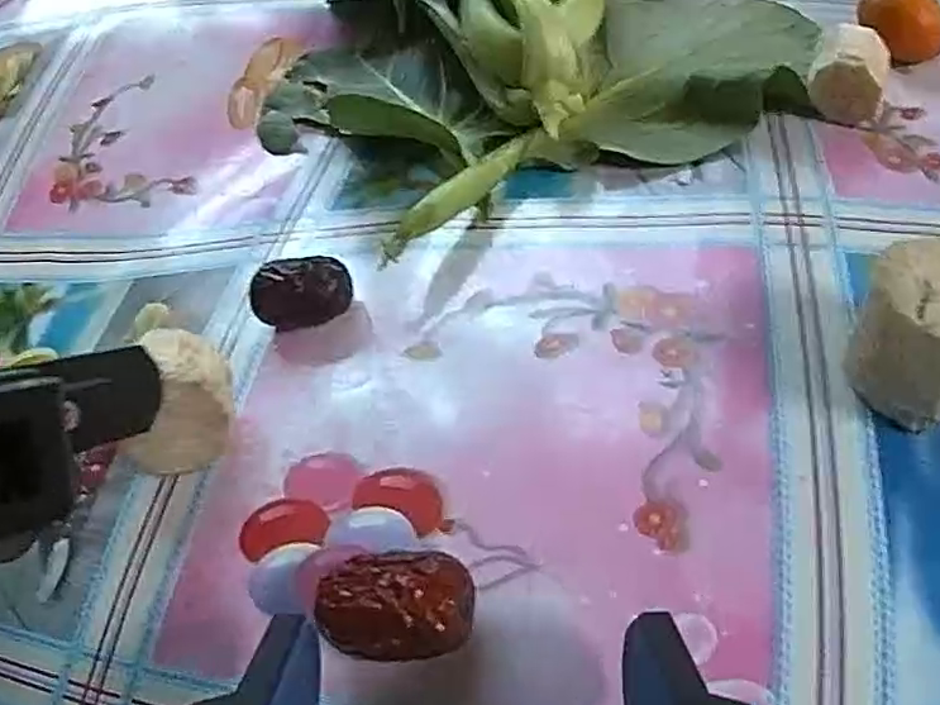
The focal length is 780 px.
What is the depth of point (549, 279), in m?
0.184
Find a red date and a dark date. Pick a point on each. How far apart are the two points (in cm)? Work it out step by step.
Red date: pixel (381, 608), depth ≈ 12.9 cm
Dark date: pixel (296, 293), depth ≈ 18.3 cm
Difference across the image ≈ 6.9 cm
Depth difference = 18.3 − 12.9 = 5.4 cm
Straight-line distance = √(difference across the image² + depth difference²) = √(6.9² + 5.4²) = 8.8 cm
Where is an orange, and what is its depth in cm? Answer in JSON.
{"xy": [901, 13], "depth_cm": 19.8}
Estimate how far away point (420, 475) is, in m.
0.160
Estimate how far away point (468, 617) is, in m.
0.131
